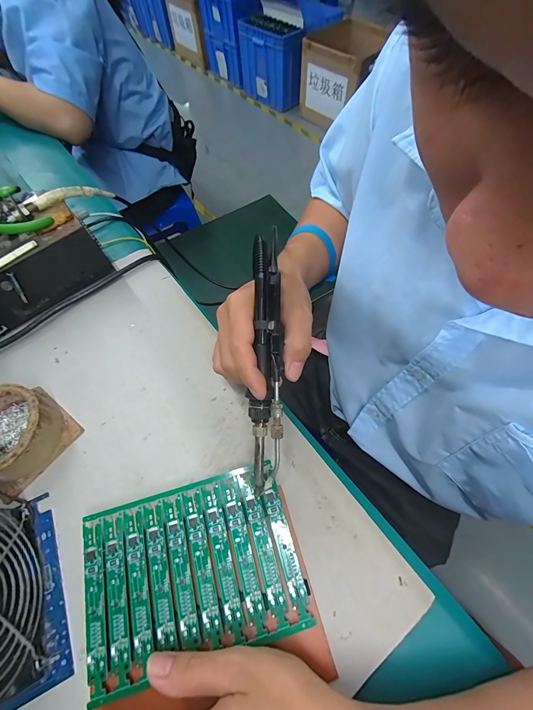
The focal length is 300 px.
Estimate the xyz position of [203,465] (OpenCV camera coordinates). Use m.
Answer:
(-0.060, 0.106, 0.290)

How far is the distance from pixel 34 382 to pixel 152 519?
0.21 meters

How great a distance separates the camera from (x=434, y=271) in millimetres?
248

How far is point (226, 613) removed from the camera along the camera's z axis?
0.746ft

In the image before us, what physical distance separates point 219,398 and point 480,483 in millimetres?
265

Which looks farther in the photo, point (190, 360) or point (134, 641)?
point (190, 360)

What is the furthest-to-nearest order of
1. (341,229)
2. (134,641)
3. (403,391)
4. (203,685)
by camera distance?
1. (341,229)
2. (403,391)
3. (134,641)
4. (203,685)

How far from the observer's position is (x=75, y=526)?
26.8 centimetres

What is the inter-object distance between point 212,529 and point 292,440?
0.10m

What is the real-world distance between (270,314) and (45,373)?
271 millimetres

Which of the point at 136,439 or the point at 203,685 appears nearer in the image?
the point at 203,685

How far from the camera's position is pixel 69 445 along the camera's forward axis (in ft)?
0.98

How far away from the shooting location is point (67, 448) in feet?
0.98

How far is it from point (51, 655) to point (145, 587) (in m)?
0.08

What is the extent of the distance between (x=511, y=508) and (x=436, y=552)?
202mm

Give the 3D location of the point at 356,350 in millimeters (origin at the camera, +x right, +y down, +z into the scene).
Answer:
(115, -6, 387)

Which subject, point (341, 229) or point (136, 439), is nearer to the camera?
point (136, 439)

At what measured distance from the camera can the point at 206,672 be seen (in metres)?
0.19

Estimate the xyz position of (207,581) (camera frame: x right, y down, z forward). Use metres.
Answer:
(-0.046, 0.178, 0.237)

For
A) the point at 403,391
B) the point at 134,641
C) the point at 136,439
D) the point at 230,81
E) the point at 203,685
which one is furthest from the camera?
the point at 230,81

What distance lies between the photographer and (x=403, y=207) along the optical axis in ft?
0.83

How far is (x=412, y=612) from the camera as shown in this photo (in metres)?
0.23

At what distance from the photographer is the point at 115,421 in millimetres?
311
